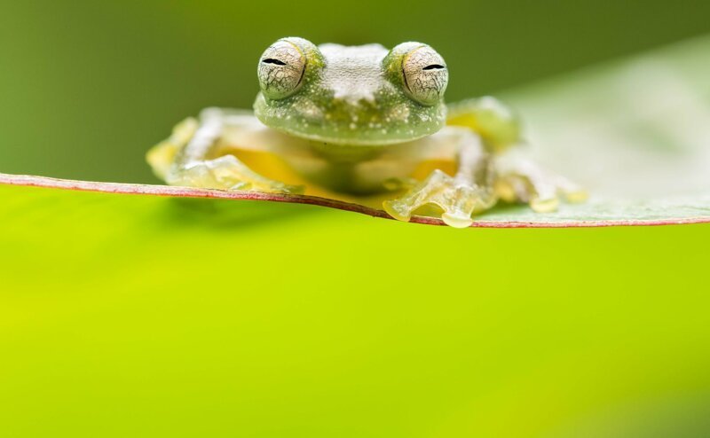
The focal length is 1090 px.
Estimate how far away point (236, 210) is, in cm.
3.6
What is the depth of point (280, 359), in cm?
3.6
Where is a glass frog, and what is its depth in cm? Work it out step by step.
Position in the image: (360, 136)
Edge pixels: (176, 126), (580, 190)
Span in pixels = sqrt((580 - 176)^2 + (190 - 126)^2) = 409 px
True span: about 1.8 cm
Distance from the camera = focal length * true span / span in pixels = 1090 * 1.8 / 409 = 4.8 cm
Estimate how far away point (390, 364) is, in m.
0.037
